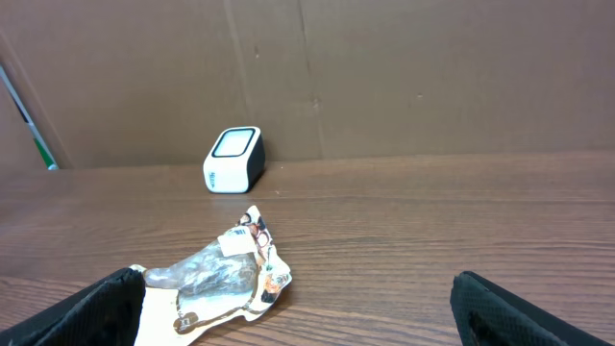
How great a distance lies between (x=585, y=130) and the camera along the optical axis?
1.643 feet

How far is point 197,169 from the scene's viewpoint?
0.709 meters

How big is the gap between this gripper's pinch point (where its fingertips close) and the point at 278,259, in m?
0.273

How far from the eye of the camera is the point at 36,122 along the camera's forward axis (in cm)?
85.8

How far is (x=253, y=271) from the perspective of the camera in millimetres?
342

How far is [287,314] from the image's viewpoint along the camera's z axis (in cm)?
31.3

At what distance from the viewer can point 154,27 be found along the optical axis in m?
0.635

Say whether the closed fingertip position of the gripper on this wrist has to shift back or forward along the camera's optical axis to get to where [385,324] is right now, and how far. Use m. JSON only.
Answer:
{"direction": "forward", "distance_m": 0.191}

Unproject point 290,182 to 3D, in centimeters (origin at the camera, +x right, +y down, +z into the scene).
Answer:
(-2.6, 1.9, 57.8)

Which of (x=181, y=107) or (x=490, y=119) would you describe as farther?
(x=181, y=107)

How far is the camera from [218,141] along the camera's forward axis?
60.9 centimetres

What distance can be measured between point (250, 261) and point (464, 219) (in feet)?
0.904

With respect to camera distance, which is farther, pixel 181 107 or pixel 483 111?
pixel 181 107

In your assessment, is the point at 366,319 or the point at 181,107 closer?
the point at 366,319

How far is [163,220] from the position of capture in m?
0.525

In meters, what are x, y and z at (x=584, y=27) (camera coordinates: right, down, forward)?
(0.404, -0.208, 0.447)

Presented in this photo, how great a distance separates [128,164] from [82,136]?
14.8 centimetres

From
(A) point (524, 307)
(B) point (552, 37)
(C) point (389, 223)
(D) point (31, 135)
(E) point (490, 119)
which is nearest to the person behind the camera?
(A) point (524, 307)

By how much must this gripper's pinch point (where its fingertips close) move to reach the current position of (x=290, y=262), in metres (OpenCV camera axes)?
(-0.017, 0.077, 0.287)

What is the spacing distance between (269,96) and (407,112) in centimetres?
27.0

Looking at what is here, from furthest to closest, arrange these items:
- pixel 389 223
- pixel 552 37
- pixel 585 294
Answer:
1. pixel 552 37
2. pixel 389 223
3. pixel 585 294

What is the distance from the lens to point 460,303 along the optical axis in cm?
8.9

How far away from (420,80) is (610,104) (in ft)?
0.930

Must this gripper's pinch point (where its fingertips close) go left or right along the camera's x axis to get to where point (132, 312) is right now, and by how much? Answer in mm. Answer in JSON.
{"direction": "left", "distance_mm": 49}

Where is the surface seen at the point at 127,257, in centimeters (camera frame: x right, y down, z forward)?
(-25.4, 12.2, 44.4)

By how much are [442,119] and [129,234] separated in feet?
1.863

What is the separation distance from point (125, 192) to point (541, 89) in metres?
0.797
